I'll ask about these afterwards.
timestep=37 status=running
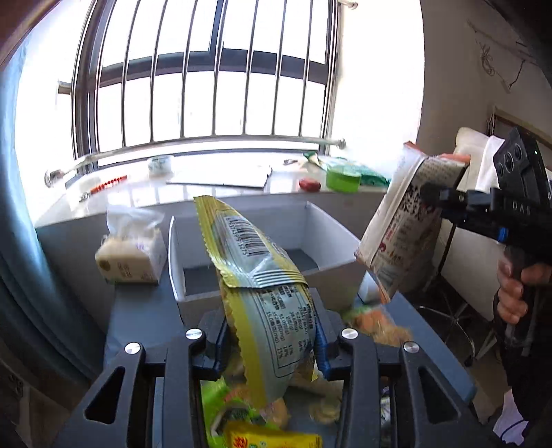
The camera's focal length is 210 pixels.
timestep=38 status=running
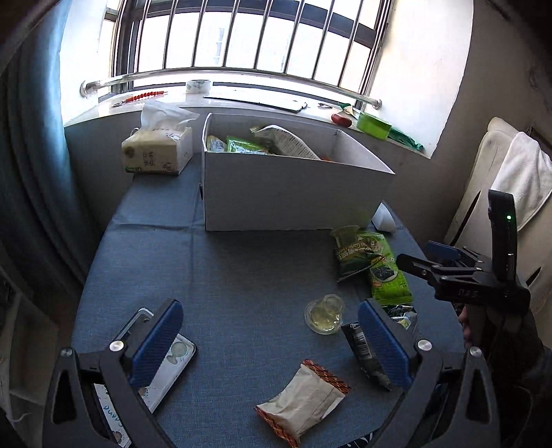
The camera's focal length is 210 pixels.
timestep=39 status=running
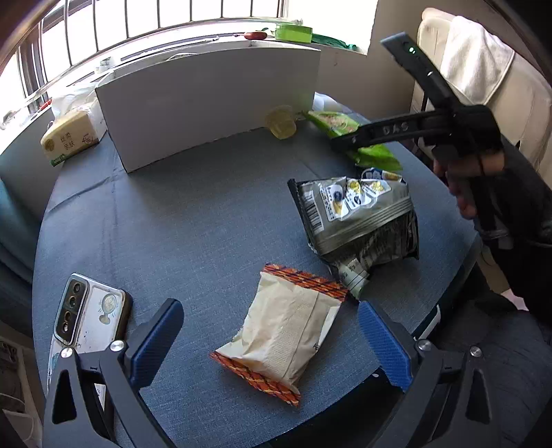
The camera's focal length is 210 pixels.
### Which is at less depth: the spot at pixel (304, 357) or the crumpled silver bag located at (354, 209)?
The spot at pixel (304, 357).

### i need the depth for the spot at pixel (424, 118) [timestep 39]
107 millimetres.

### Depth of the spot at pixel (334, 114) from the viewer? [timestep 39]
255 millimetres.

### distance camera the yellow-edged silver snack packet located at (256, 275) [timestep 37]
88 millimetres.

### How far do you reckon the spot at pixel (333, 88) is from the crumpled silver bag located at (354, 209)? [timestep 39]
646 millimetres.

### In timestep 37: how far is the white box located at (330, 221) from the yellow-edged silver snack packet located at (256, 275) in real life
339 millimetres.

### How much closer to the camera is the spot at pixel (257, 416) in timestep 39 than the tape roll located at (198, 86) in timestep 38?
445 millimetres.

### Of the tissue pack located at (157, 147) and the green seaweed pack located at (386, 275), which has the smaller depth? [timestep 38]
The green seaweed pack.

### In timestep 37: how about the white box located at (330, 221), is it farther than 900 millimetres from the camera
No.

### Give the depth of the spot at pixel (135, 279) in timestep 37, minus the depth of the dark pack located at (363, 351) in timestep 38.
173 millimetres.

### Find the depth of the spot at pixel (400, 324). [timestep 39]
77 millimetres.

